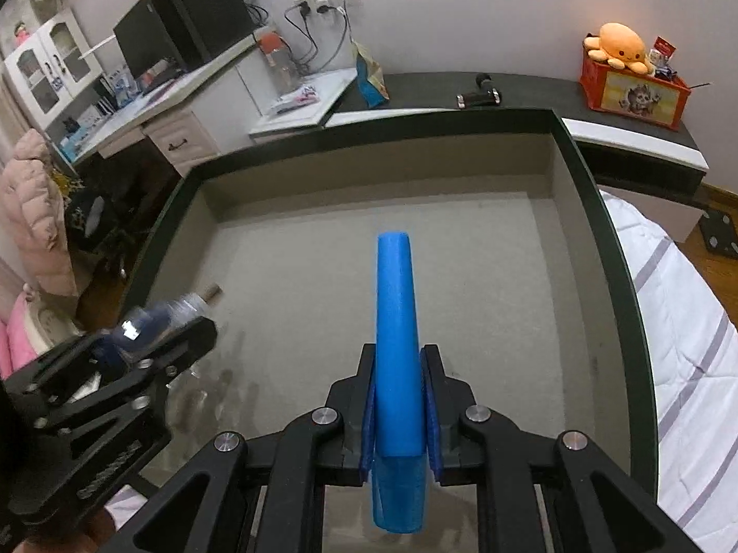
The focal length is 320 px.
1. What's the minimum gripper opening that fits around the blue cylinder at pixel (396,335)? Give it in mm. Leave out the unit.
14
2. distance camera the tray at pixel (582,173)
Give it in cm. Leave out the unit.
13.4
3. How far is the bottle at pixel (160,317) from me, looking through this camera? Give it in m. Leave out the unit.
0.137
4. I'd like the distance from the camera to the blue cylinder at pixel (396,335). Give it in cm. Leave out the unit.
10.3
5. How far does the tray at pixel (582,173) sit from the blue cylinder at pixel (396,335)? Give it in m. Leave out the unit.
0.120
